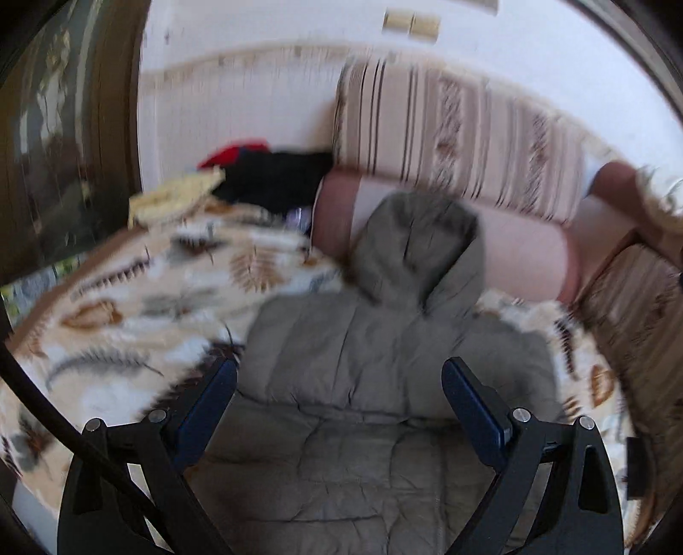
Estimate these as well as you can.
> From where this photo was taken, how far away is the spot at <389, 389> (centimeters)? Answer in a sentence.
Seen from the camera, the spot at <389, 389> lies at a depth of 27.1 cm.
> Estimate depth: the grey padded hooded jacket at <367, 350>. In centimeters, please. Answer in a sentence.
The z-distance from the camera to the grey padded hooded jacket at <367, 350> is 30.9 cm.
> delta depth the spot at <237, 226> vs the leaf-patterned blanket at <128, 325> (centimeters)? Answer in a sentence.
Taking the leaf-patterned blanket at <128, 325> as the reference, the spot at <237, 226> is farther away by 25.7 cm.
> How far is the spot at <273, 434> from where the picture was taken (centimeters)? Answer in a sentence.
The depth at the spot at <273, 434> is 24.5 cm.
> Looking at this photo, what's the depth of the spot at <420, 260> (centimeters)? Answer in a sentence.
The estimated depth of the spot at <420, 260> from the camera is 52.1 cm.
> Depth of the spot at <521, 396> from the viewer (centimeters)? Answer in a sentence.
Relative to the camera, the spot at <521, 396> sits at a depth of 27.9 cm.
